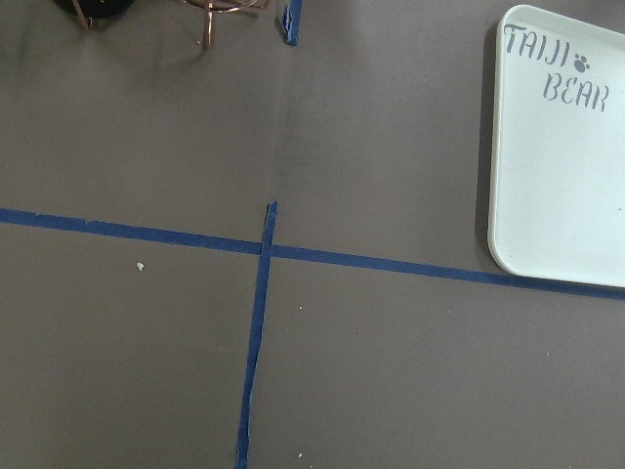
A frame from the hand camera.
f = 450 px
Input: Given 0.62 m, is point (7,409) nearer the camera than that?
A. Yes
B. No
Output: A. Yes
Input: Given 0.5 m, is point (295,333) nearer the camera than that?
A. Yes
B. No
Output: A. Yes
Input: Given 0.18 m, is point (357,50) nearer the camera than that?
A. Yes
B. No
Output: B. No
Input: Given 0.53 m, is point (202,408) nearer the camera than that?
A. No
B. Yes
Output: B. Yes
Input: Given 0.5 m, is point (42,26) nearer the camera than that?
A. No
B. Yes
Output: B. Yes
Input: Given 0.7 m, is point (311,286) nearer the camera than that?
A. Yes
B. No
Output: A. Yes
